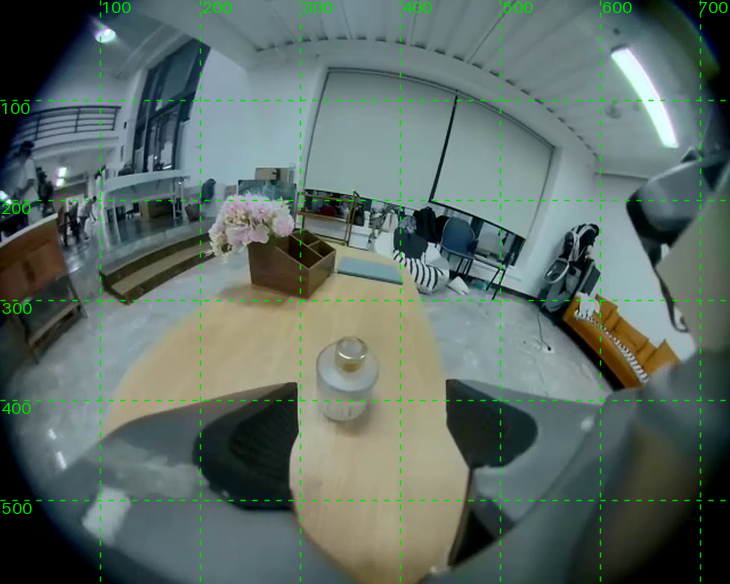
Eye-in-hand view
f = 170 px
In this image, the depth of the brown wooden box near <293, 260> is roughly 0.32 m.
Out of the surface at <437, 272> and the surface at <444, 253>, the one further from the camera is the surface at <444, 253>.
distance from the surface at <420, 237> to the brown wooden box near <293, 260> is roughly 1.96 m
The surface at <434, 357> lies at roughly 0.29 m from the camera.
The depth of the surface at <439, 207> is 2.04 m.
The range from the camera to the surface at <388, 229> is 2.06 m.
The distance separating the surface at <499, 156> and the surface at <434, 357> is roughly 2.82 m.
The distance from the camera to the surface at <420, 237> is 2.00 m.
